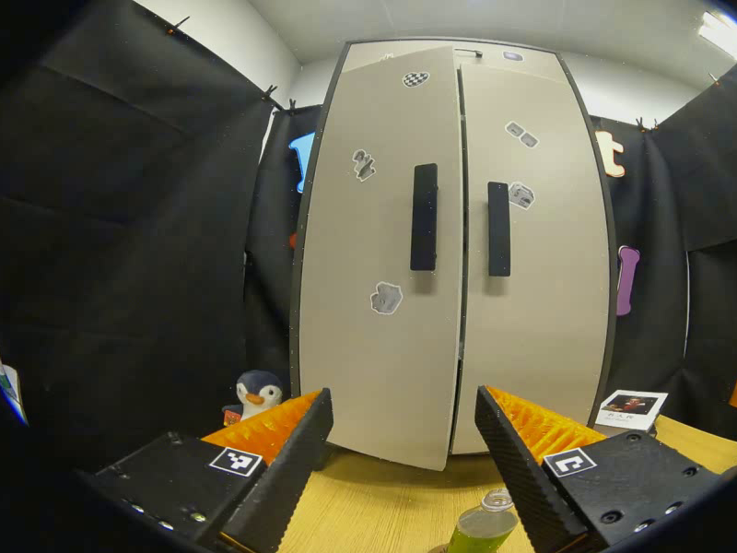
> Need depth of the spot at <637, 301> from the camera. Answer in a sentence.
In this image, the depth of the spot at <637, 301> is roughly 71 cm.
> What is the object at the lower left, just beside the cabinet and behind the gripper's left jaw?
It is a toy penguin.
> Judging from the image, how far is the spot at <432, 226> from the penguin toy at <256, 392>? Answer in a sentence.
As the crow flies, the spot at <432, 226> to the penguin toy at <256, 392> is 53 cm.
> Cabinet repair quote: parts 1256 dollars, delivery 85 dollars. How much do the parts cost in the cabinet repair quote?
The parts cost 1256 dollars.
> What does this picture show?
A two-jawed gripper is held in front of a pale double-door cabinet with dark handles, with black cloth hung around it and a few items on a wooden surface.
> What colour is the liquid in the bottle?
The liquid in the bottle is green.
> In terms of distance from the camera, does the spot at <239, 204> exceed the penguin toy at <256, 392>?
Yes
